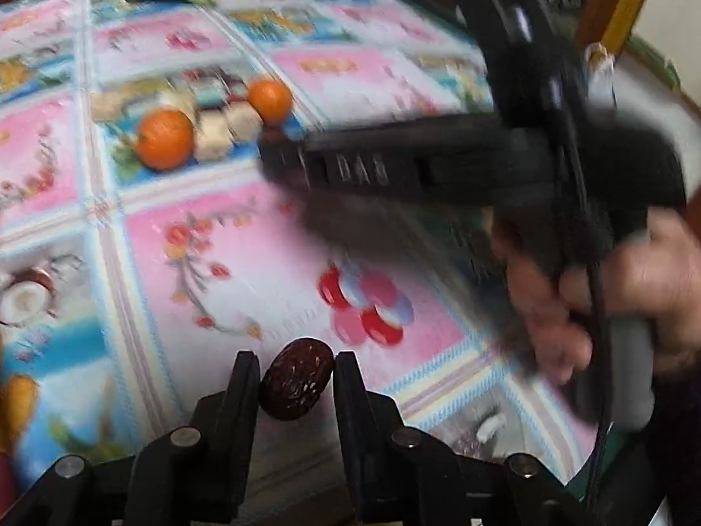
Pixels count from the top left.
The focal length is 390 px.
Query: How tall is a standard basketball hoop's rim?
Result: 10 feet (about 3.05 m)
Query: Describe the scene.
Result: A black gripper reaches over a table covered with a colorful patterned cloth, with a wrinkled dark red date between its jaws. On the right, a hand holds another black gripper-like device pointing across the table. Small orange fruits and pale pieces sit farther back.
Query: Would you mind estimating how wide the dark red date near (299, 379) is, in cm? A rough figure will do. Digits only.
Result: 2
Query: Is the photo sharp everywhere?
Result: No, the device and hand on the right are blurred, while the gripper jaws in front are clearer.
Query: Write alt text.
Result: A black gripper holds a dark red date above a colorful tablecloth while a hand works a second device nearby.
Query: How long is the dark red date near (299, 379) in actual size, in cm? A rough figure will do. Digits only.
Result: 3
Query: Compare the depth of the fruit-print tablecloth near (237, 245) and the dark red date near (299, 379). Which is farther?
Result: fruit-print tablecloth
